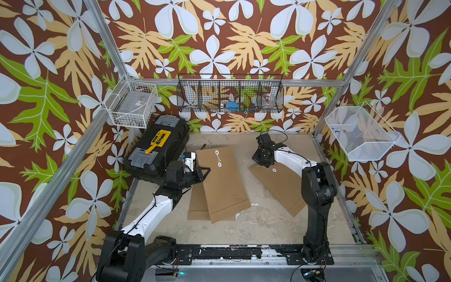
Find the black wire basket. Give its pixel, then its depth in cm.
(209, 98), 101.0 cm
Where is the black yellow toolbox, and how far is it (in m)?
(145, 161), 0.857 m
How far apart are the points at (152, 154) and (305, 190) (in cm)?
72.1
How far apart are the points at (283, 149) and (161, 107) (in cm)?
80.0
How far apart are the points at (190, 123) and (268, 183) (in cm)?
65.8
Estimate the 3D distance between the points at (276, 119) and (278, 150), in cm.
53.2
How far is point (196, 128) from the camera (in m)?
1.25
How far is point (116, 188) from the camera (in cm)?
87.4
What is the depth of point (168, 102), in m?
1.07
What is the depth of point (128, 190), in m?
0.99
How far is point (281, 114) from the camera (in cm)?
115.2
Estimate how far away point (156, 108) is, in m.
1.11
